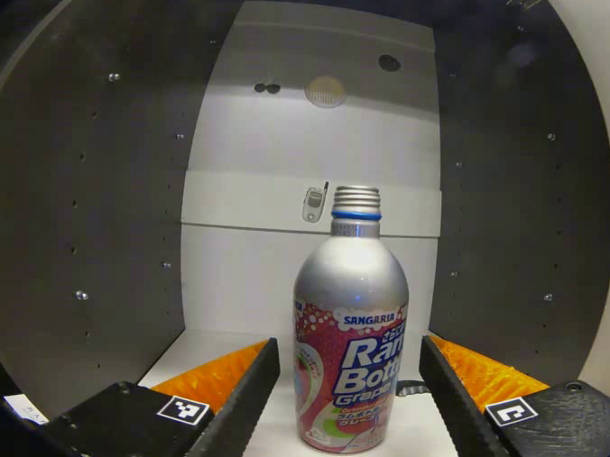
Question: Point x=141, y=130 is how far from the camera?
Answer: 20.6cm from the camera.

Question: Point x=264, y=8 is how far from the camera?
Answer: 33.6cm from the camera.

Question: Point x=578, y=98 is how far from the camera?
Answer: 12.0cm from the camera.

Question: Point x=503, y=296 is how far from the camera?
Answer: 21.8cm from the camera.

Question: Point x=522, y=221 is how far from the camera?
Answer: 20.2cm from the camera.

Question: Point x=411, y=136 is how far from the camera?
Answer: 34.6cm from the camera.

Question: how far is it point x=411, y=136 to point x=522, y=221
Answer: Approximately 20.3cm.

